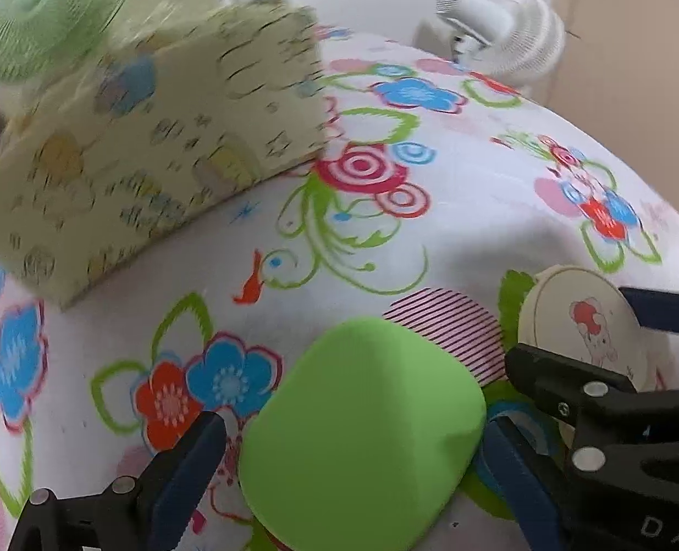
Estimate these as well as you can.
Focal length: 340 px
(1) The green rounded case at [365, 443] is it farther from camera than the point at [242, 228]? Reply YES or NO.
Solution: NO
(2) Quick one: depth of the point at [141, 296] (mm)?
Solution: 155mm
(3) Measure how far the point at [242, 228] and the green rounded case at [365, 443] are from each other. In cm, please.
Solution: 12.5cm
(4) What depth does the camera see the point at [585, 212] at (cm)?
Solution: 17.7cm
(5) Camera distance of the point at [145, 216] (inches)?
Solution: 6.1in
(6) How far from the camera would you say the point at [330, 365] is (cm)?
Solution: 12.1cm
